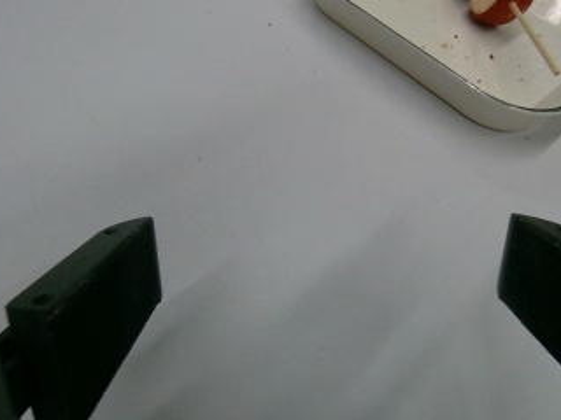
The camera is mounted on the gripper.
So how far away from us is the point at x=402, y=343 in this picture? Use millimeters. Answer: 116 millimeters
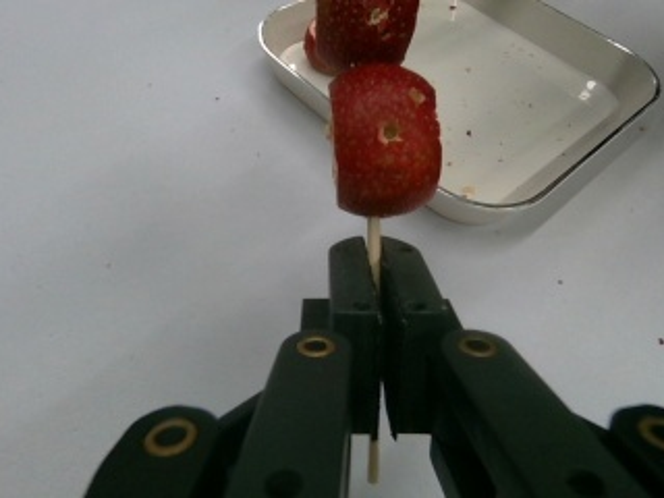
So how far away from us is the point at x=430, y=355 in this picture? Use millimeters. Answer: 74 millimeters
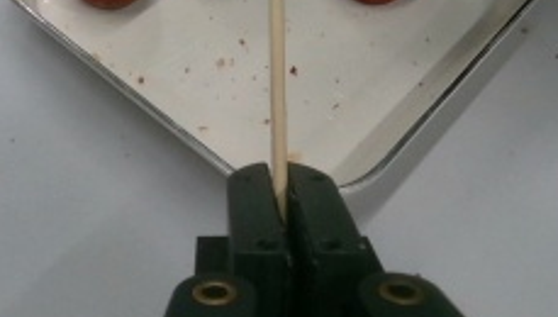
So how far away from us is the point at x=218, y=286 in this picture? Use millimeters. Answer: 71 millimeters
